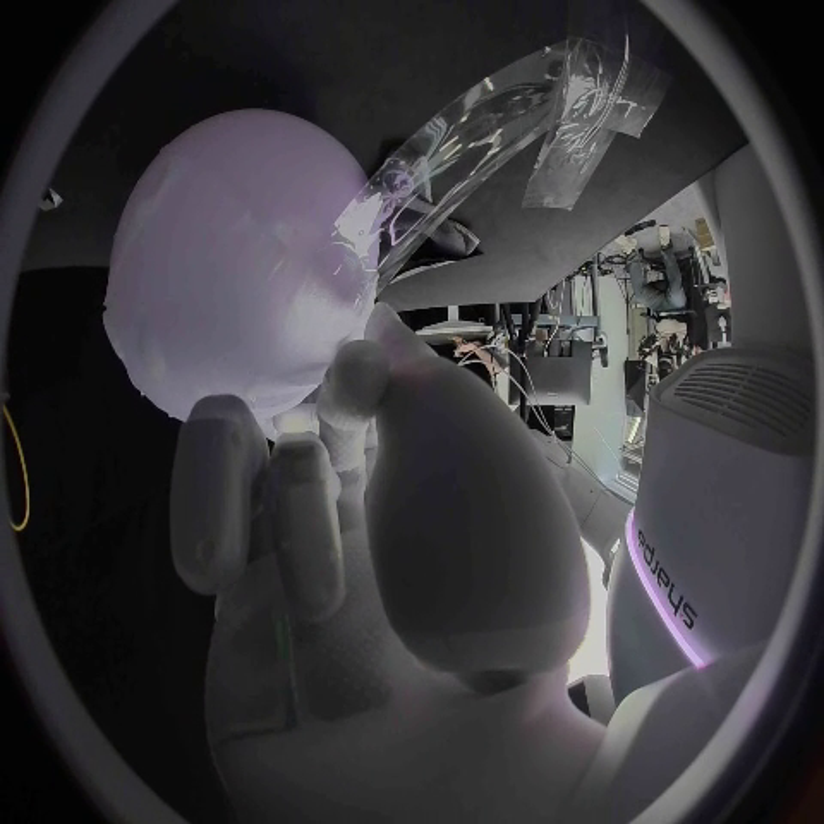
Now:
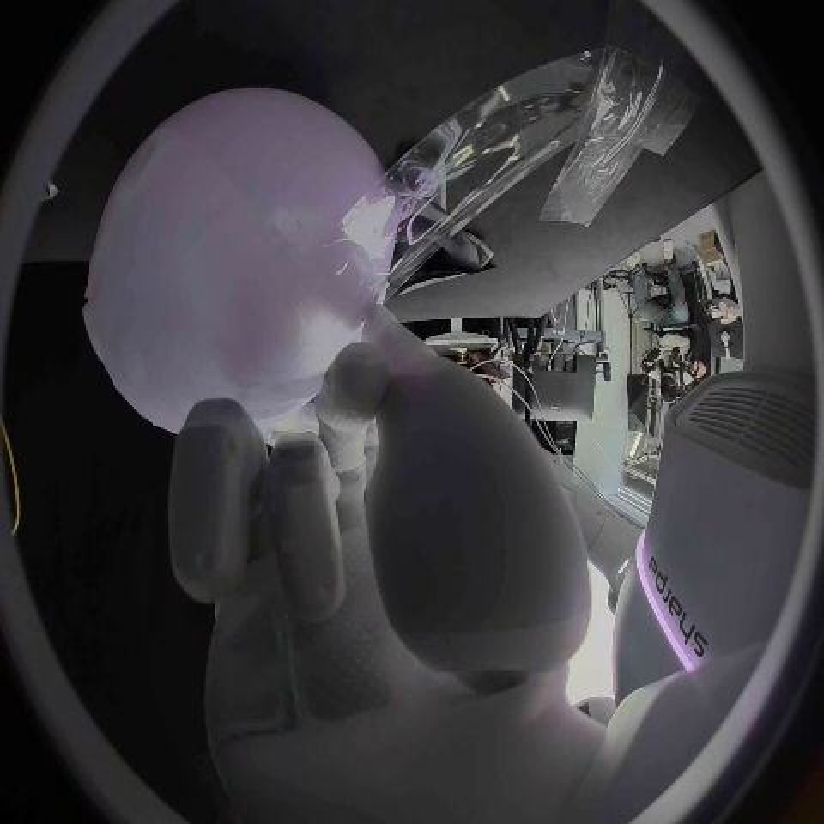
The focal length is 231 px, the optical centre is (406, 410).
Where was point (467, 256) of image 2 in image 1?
[454, 244]
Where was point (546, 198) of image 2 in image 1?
[527, 185]
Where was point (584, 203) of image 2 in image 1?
[564, 188]
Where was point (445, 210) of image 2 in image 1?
[431, 202]
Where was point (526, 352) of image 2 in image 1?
[520, 338]
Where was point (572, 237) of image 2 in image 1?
[556, 222]
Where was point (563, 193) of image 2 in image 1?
[543, 179]
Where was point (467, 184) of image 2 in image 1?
[453, 177]
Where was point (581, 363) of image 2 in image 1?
[577, 348]
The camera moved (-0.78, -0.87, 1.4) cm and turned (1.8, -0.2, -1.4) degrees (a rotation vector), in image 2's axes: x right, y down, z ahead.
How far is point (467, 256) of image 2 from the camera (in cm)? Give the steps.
In image 1: (454, 244)
Lens distortion: too large to triangulate
Depth ~ 22.1 cm
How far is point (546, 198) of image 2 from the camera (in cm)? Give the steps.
In image 1: (527, 185)
Lens distortion: too large to triangulate
Depth ~ 15.1 cm
